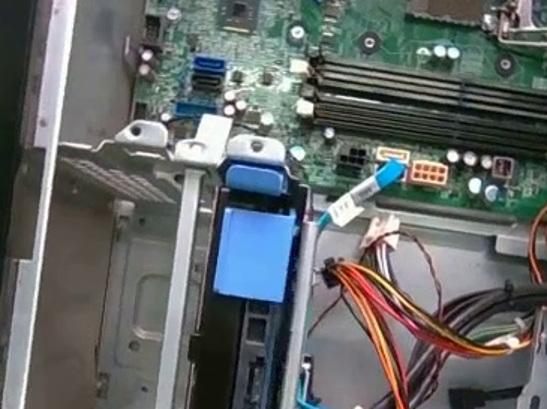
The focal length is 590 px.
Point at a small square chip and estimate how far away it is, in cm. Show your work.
Location: (239, 5)
Edge pixels: (218, 7), (258, 12)
Span in pixels = √((258 − 218)² + (12 − 7)²) = 40 px
Actual span ≈ 2.2 cm
Depth = focal length × actual span / span in pixels = 590 × 2.2 / 40 = 32.5 cm
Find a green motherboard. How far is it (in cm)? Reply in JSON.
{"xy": [349, 29], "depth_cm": 32.0}
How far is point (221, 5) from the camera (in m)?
0.316
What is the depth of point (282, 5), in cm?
31.8
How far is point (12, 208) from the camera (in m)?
0.163
